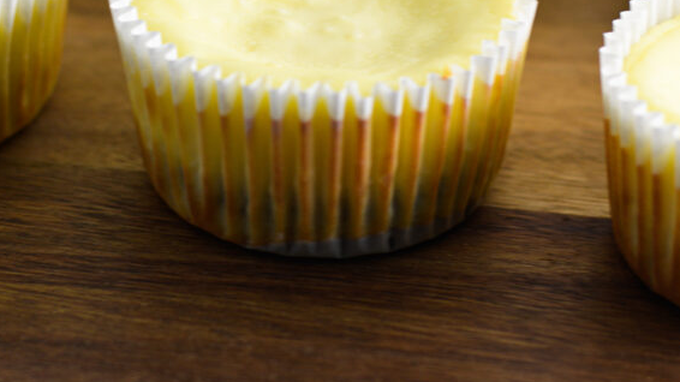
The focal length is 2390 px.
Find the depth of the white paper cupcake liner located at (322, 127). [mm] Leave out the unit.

376

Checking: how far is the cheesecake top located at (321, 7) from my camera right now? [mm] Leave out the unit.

404

